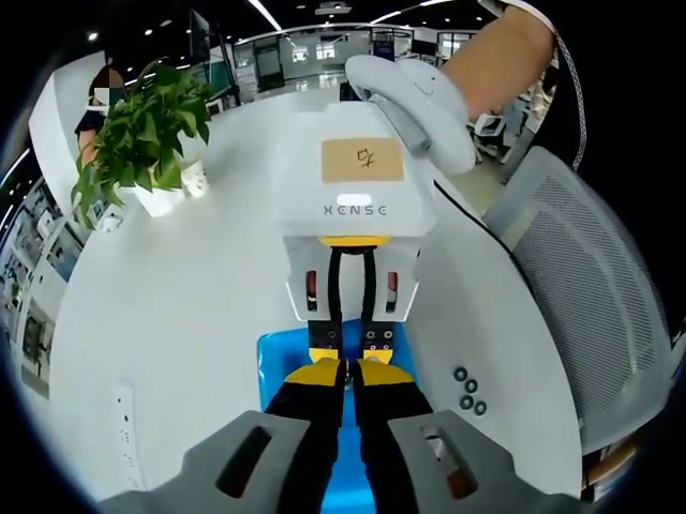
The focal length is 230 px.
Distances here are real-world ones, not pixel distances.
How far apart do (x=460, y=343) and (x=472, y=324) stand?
27 mm

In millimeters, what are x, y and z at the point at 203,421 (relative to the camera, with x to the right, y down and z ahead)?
(-155, 176, 158)

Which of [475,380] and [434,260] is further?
[434,260]

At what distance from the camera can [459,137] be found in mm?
63

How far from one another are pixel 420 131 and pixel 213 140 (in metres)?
0.927

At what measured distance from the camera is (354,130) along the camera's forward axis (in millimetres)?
67

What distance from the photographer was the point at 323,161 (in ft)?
0.220

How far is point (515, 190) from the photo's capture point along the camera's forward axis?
0.272 m

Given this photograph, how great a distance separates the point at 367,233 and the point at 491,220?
0.346 meters

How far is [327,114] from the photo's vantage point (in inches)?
2.71

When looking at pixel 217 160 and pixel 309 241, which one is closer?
pixel 309 241

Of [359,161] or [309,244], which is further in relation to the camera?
[309,244]

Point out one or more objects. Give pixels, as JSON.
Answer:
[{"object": "mesh chair", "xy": [600, 278]}]

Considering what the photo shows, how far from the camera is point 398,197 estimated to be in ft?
0.219

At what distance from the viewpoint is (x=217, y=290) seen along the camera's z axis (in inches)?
10.44

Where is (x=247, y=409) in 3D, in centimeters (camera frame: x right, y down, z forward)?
(-10.1, 15.2, 17.4)

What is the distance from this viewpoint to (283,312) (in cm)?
24.5

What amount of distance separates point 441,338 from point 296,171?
21.7cm
